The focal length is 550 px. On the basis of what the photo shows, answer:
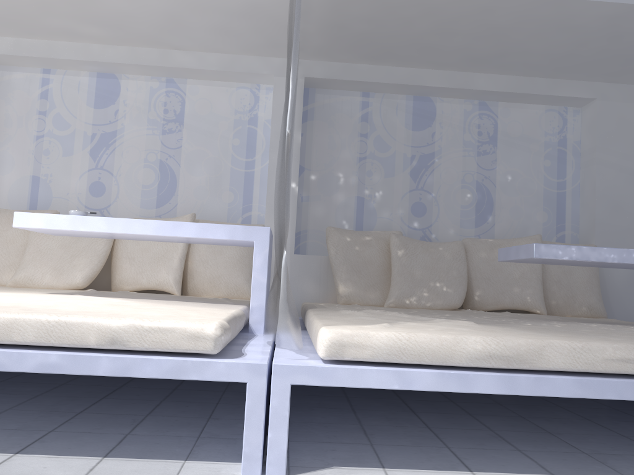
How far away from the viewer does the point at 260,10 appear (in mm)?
3016

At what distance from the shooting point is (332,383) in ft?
4.92

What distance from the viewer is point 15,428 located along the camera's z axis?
5.83 feet

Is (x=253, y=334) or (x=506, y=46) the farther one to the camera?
(x=506, y=46)

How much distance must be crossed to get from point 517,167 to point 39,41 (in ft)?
10.9

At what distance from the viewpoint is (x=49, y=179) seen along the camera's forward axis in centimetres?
370

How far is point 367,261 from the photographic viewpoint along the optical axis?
3.47 meters

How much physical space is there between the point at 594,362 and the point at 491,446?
523 millimetres

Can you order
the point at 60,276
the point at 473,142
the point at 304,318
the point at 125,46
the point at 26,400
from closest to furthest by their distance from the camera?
the point at 26,400, the point at 304,318, the point at 60,276, the point at 125,46, the point at 473,142

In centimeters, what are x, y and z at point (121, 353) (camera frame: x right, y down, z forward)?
(-54, 32, 152)

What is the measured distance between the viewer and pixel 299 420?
2.09m

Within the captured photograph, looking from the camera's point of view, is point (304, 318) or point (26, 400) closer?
point (26, 400)

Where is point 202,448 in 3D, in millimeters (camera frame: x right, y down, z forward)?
(-352, 647, 1685)

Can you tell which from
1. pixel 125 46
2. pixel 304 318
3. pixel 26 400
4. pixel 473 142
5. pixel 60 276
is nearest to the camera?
pixel 26 400

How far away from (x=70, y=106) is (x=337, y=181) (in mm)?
1889

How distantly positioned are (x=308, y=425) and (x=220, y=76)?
2.54m

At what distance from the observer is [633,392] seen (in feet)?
5.07

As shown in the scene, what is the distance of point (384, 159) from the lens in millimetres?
3837

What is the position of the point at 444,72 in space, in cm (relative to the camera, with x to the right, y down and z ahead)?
(86, -111, 370)

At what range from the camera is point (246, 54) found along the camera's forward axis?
3.63 meters

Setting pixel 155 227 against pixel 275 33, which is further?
pixel 275 33

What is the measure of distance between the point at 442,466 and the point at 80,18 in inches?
122

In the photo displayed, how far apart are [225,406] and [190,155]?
2.03 metres
